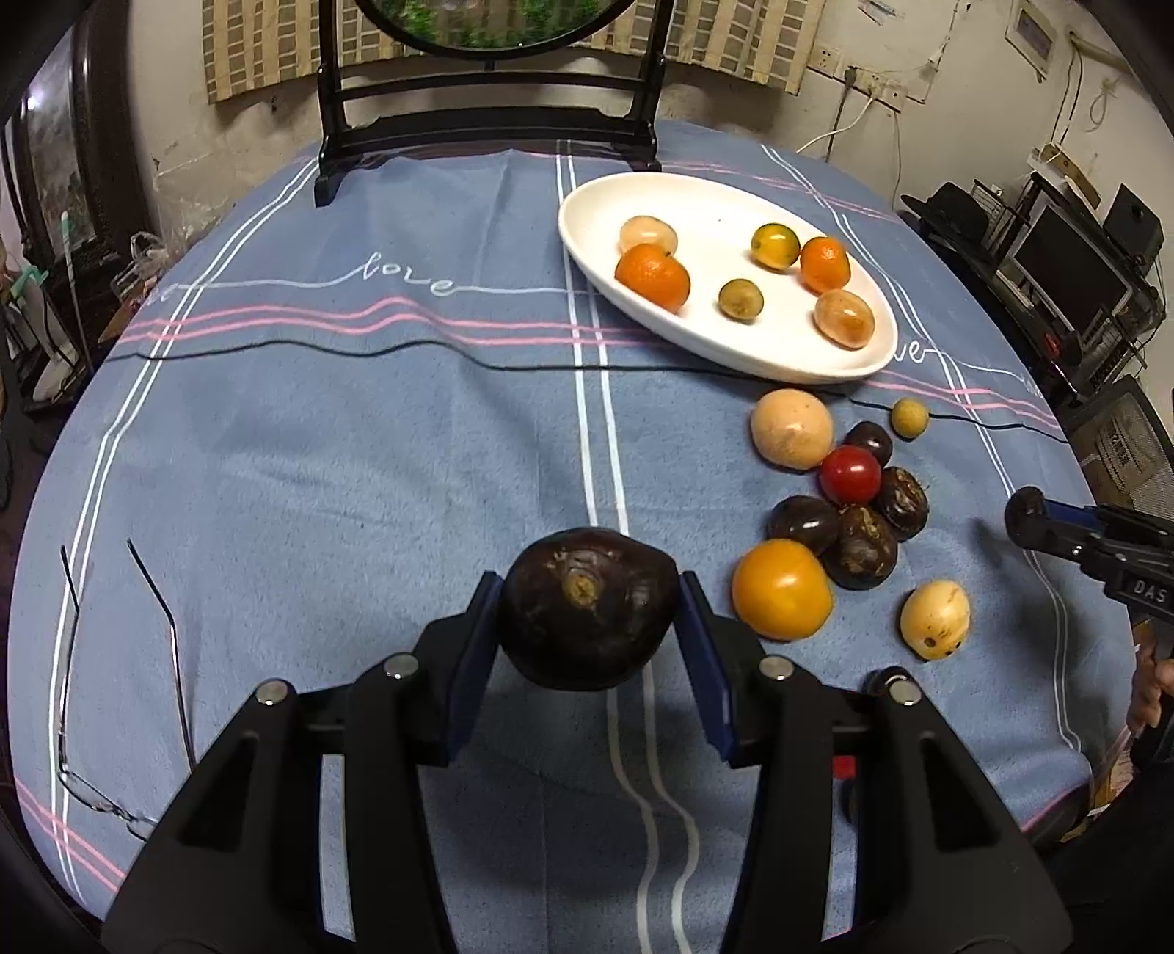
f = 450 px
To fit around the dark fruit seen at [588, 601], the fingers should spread 0.04m.
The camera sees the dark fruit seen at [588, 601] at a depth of 0.10m.
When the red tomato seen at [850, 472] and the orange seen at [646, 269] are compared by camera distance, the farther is the orange.
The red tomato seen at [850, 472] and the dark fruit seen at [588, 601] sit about 0.16m from each other.
